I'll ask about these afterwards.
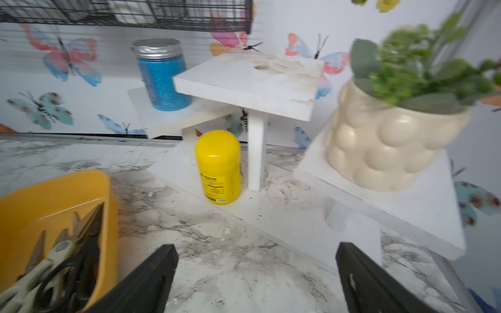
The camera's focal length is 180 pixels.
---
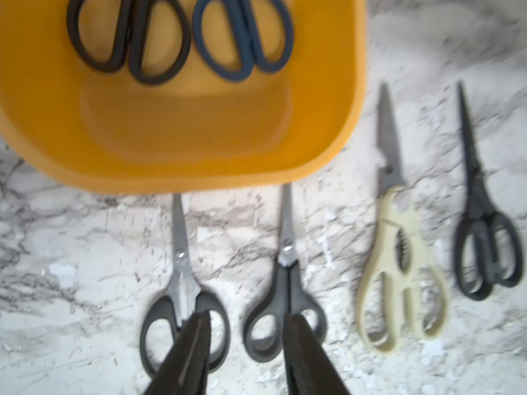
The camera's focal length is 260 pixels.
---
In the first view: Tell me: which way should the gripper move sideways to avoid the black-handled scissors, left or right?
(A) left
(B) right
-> B
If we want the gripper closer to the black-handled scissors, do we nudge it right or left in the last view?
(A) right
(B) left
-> A
